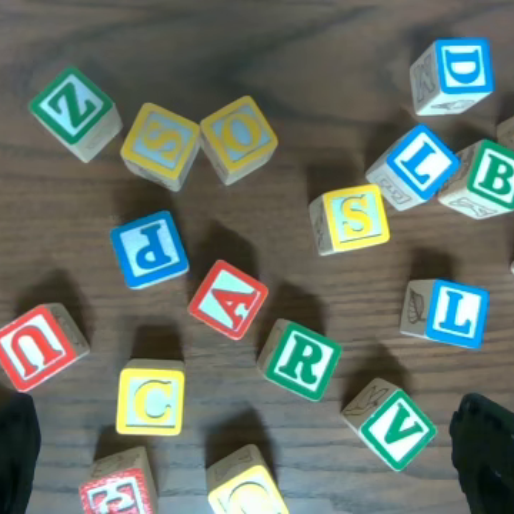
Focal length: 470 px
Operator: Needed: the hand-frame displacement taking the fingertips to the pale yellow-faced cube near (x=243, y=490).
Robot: Right by 0.1 cm, down by 12.0 cm and forward by 7.5 cm
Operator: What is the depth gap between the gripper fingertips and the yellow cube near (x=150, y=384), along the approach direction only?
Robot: 9.5 cm
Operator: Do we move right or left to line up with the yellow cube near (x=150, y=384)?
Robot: Left
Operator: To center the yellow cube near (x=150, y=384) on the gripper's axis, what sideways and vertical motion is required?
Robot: Left by 4.2 cm and down by 7.5 cm
